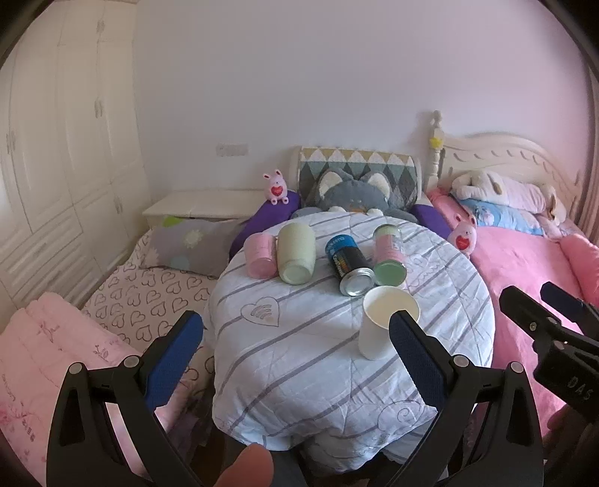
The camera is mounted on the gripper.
Splitting the image with a vertical line between the white paper cup located at (381,301) and the pink cup located at (261,245), is the white paper cup located at (381,301) in the right or left part?
Answer:
right
If x increases rightward in the image, is the image x of the white paper cup located at (381,301) minus the image x of the pink cup located at (261,245) positive or negative?
Answer:
positive
In a depth map coloured red for near and blue for far, would the white paper cup located at (381,301) be bluer than the pink cup located at (261,245)?
Answer:
no
